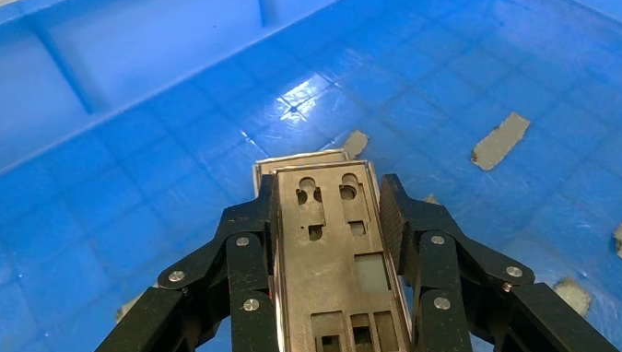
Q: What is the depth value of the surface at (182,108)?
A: Approx. 0.260 meters.
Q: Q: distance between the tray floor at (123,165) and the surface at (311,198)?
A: Approx. 0.128 meters.
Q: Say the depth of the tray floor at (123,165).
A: Approx. 0.232 meters.
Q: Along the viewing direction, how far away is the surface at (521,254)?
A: Approx. 0.194 meters.
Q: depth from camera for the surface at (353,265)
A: Approx. 0.152 meters.
